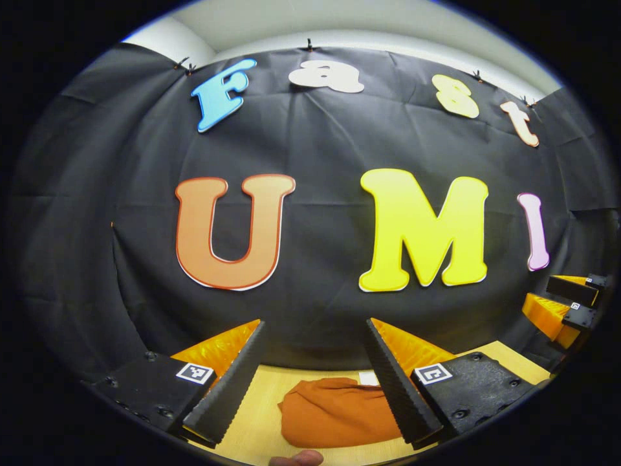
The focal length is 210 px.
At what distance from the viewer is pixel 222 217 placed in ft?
1.508

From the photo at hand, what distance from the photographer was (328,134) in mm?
452

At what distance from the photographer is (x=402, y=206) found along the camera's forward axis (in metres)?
0.422

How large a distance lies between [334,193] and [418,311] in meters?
0.381

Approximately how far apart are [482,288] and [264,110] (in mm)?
824

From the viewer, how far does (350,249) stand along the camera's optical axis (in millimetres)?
435

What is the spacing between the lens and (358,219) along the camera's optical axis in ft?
1.427

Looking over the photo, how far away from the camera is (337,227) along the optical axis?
439 mm

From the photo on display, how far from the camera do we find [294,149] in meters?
0.458

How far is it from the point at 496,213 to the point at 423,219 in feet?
0.882

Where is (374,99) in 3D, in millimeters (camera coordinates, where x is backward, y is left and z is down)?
(-453, -174, -432)

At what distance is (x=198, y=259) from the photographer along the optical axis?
460 millimetres

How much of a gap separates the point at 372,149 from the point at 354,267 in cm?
31.8

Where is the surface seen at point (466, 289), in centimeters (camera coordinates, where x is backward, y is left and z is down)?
(-41.2, -41.1, 16.9)
